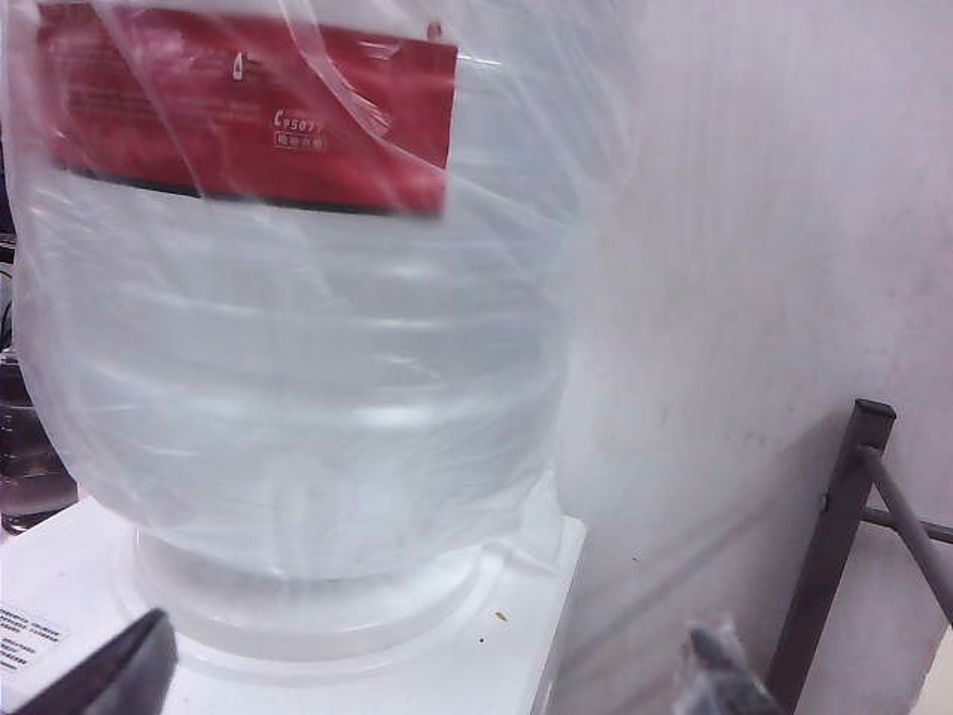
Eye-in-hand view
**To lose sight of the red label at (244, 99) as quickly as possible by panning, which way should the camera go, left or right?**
right

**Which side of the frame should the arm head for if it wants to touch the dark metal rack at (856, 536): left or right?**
right

